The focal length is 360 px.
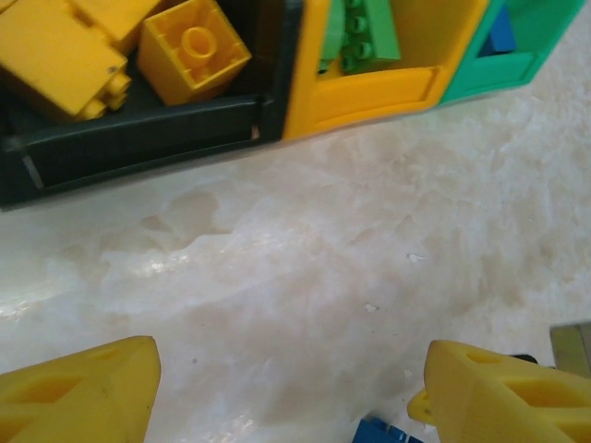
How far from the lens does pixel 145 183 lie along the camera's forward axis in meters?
0.178

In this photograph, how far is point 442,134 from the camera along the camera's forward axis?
0.285m

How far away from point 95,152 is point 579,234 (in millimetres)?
442

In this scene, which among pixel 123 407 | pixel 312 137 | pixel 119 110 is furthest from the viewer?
pixel 312 137

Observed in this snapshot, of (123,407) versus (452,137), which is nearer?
(123,407)

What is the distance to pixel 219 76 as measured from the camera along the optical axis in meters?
0.155

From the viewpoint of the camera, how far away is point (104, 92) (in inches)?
5.84

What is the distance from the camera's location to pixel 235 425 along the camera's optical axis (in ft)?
0.616

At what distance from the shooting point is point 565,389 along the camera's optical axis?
0.221 feet

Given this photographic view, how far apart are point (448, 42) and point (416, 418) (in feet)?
0.712

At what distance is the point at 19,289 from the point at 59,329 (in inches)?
0.91

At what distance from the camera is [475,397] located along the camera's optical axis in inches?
2.79

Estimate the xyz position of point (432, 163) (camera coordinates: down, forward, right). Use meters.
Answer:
(-0.046, 0.277, 0.109)

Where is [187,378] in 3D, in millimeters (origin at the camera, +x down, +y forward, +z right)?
(77, 179, -50)

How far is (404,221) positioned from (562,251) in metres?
0.213

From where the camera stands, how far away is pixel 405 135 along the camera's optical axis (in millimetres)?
266

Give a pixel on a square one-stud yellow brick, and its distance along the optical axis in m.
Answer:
[194, 52], 0.154 m

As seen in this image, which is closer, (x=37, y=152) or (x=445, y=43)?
(x=37, y=152)
